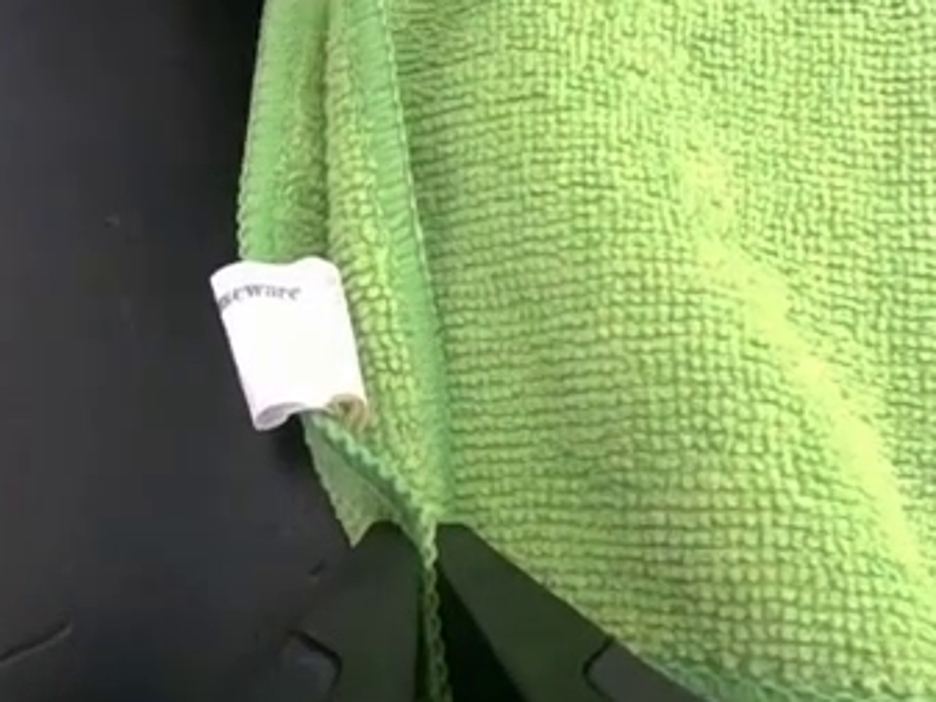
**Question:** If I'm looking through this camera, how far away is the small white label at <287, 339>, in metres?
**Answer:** Looks like 0.114 metres.

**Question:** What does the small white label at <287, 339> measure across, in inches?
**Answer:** Something like 0.6 inches.

